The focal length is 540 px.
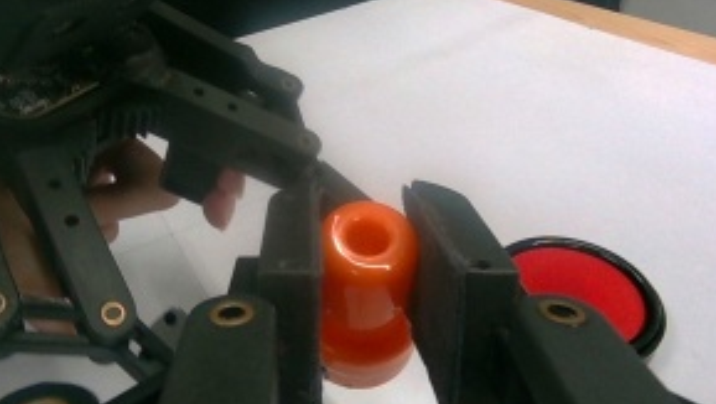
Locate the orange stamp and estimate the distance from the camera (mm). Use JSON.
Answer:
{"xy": [365, 293], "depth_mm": 84}

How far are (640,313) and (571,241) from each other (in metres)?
0.04

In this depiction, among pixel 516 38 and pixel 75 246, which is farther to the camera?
pixel 516 38

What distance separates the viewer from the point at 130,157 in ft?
0.56

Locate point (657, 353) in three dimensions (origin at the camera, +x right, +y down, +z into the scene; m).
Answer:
(0.114, 0.058, 0.214)

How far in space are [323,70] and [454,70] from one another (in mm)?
103

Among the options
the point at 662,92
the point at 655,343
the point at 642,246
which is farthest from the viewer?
the point at 662,92

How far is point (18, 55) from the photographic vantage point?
104 millimetres

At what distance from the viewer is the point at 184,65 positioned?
159 mm

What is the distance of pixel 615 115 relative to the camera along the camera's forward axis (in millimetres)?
356

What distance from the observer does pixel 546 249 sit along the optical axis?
0.24m

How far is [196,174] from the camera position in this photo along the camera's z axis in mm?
157

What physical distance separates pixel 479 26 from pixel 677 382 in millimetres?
364

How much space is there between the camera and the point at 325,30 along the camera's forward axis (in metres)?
0.50

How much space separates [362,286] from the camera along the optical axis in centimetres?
8.3

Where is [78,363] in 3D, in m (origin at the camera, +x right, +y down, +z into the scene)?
(-0.118, 0.068, 0.218)

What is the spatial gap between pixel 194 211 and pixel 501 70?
0.841 ft

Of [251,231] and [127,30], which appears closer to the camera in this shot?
[127,30]
